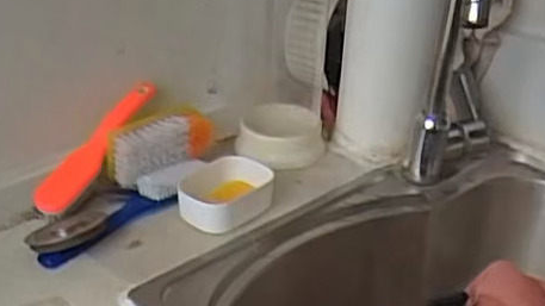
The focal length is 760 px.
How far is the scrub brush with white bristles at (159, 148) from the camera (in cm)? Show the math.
Opposite edges: (107, 169), (210, 120)
Real span ≈ 12.8 cm
Span in the image = √((210 − 107)² + (169 − 120)²) = 114 px
Depth = focal length × real span / span in the image = 760 × 12.8 / 114 = 85.3 cm
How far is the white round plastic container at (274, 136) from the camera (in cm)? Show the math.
Opposite edges: (234, 145), (325, 145)
Real span ≈ 11.3 cm
Span in the image = 325 − 234 = 91 px
Depth = focal length × real span / span in the image = 760 × 11.3 / 91 = 94.4 cm
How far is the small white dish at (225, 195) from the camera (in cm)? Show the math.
Opposite edges: (177, 195), (273, 195)
Real span ≈ 10.4 cm
Span in the image = 273 − 177 = 96 px
Depth = focal length × real span / span in the image = 760 × 10.4 / 96 = 82.3 cm
